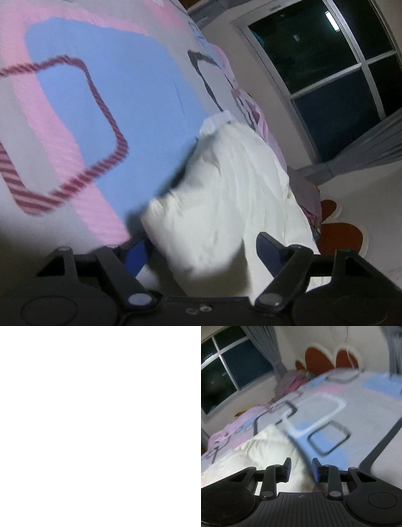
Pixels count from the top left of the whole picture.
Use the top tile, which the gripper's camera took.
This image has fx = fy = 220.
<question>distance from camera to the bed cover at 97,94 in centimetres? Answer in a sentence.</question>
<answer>The camera depth at the bed cover at 97,94 is 14.3 cm.</answer>
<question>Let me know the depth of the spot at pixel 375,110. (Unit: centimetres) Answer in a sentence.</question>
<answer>From the lens, the spot at pixel 375,110 is about 165.3 cm away.</answer>
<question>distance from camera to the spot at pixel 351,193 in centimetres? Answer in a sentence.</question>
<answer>Relative to the camera, the spot at pixel 351,193 sits at a depth of 195.1 cm.</answer>
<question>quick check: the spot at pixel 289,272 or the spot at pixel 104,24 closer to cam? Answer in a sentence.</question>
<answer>Between the spot at pixel 289,272 and the spot at pixel 104,24, the one closer to the camera is the spot at pixel 289,272.</answer>
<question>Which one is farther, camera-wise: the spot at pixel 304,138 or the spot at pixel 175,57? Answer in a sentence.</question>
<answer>Of the spot at pixel 304,138 and the spot at pixel 175,57, the one farther from the camera is the spot at pixel 304,138.</answer>
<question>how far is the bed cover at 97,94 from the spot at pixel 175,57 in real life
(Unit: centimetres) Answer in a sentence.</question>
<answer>The Euclidean distance from the spot at pixel 175,57 to the bed cover at 97,94 measures 21.1 cm.</answer>
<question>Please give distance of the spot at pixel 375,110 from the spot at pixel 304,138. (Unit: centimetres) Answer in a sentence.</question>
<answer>The spot at pixel 304,138 lies at a distance from the spot at pixel 375,110 of about 85.3 cm.</answer>
